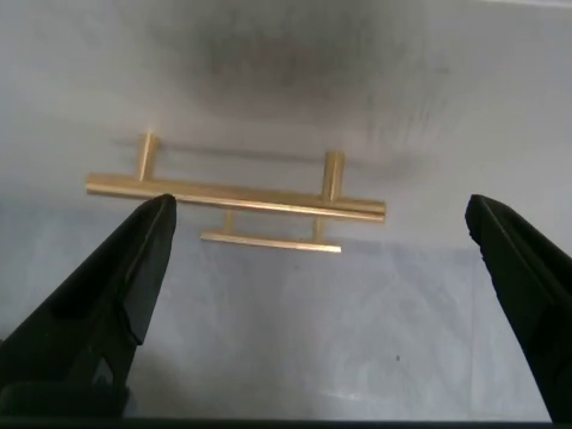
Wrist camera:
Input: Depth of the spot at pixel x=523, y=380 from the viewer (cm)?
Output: About 58 cm.
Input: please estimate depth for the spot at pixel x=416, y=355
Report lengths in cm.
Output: 59 cm from the camera.
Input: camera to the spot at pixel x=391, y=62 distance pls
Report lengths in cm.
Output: Close to 13 cm.
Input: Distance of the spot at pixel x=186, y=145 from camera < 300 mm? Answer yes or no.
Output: Yes.
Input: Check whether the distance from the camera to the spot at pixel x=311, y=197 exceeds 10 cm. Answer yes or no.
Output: Yes.
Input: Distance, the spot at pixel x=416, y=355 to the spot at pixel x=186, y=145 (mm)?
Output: Estimated: 509 mm.
